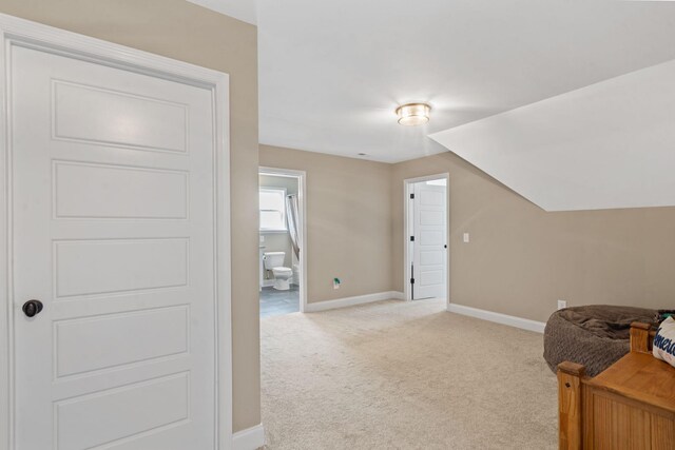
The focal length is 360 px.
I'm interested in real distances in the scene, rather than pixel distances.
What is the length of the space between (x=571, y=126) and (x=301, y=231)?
3.31 m

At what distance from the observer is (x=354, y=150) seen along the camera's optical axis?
16.4ft

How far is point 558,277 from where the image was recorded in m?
3.90

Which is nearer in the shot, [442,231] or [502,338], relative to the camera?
[502,338]

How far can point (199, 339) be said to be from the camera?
1.85 meters

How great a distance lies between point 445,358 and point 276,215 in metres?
5.02

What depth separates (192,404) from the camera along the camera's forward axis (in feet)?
6.03

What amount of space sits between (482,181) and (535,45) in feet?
8.61

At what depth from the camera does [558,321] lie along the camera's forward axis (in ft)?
9.46

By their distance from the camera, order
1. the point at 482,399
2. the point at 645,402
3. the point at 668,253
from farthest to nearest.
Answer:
the point at 668,253
the point at 482,399
the point at 645,402

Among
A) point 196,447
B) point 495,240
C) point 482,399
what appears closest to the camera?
point 196,447

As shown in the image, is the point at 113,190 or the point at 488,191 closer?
the point at 113,190

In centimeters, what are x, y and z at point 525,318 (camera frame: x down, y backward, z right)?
(109, -416, 219)

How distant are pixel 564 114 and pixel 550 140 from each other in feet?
1.05

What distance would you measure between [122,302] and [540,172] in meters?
3.65

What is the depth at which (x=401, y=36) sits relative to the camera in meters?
2.06

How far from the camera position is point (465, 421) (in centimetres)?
222

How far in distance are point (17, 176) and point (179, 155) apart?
0.63 meters

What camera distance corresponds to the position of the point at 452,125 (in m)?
3.74

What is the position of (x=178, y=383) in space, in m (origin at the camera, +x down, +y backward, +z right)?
(0.79, -1.80, -0.80)

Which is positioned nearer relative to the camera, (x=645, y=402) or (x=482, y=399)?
(x=645, y=402)

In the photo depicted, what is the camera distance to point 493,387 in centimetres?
267

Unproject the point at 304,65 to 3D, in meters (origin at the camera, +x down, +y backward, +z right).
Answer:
(-1.08, -2.44, -0.23)
